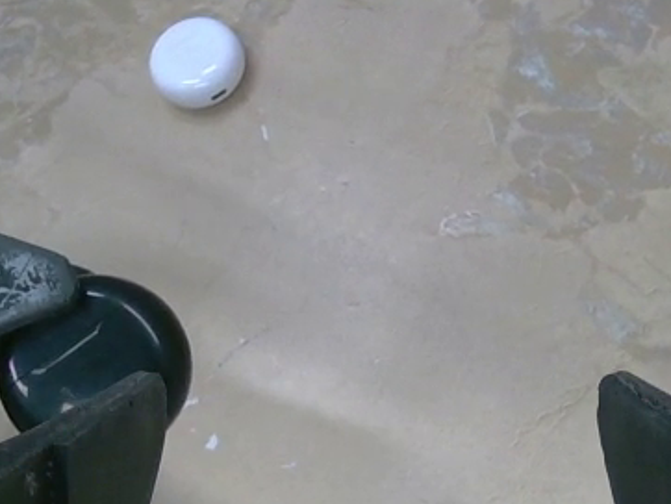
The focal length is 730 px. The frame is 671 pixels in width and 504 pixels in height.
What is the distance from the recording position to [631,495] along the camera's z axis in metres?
0.123

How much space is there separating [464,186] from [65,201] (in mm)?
205

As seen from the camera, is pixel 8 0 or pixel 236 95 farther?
pixel 8 0

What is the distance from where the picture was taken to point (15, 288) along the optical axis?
18.2cm

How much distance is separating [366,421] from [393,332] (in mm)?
42

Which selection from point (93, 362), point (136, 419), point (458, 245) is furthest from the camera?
point (458, 245)

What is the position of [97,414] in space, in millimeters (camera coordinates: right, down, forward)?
(-39, 26, 119)

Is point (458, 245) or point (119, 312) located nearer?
point (119, 312)

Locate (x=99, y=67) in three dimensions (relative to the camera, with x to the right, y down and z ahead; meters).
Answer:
(-0.130, -0.101, 0.420)

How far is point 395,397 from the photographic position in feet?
1.031

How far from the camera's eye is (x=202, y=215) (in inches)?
14.54

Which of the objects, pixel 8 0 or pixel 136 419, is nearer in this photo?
pixel 136 419

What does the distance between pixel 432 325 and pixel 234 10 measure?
0.699 feet

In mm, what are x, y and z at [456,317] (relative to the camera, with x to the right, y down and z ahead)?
(54, 30, 322)

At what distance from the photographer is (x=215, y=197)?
0.372 meters

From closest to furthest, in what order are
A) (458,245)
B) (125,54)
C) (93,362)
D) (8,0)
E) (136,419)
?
(136,419), (93,362), (458,245), (125,54), (8,0)

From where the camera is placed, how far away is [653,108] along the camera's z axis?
0.341m

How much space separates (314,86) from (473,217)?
4.42 inches

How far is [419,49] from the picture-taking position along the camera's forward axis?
1.249ft

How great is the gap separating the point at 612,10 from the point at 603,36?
16mm

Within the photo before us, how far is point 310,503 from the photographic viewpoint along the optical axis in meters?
0.305

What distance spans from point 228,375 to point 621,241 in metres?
0.188

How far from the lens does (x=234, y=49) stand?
38.3 cm
